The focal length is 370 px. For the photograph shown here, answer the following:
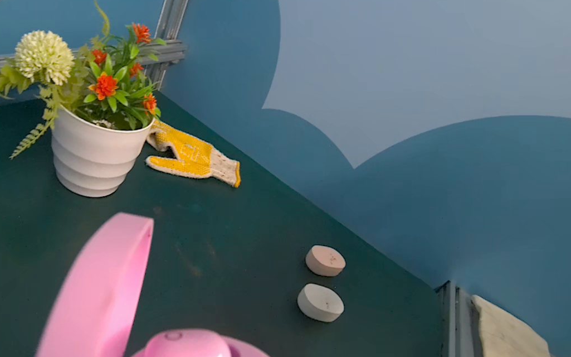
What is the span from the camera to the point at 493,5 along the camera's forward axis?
25.29 inches

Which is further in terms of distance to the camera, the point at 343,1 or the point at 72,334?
the point at 343,1

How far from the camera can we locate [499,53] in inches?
25.99

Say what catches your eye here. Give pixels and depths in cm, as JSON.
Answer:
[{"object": "greyish case", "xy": [319, 302], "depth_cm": 51.5}, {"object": "peach case", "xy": [325, 260], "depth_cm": 59.4}]

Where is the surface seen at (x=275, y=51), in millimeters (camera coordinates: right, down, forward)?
(-28, -223, 747)

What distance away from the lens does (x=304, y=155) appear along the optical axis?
796 millimetres

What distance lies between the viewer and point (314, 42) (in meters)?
0.722

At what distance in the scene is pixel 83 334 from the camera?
66mm

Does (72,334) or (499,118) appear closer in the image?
(72,334)

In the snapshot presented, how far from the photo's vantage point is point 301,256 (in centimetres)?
61.4

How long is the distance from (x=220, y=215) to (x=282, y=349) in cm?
20.8

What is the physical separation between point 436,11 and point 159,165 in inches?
18.93

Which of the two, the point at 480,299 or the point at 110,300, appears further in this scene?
the point at 480,299

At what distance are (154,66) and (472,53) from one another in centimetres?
58.1

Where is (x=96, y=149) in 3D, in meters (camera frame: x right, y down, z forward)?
(-0.224, -0.031, 0.406)

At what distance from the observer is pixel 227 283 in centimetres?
48.3

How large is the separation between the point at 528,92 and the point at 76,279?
720 mm

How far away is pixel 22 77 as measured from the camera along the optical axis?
0.367 meters
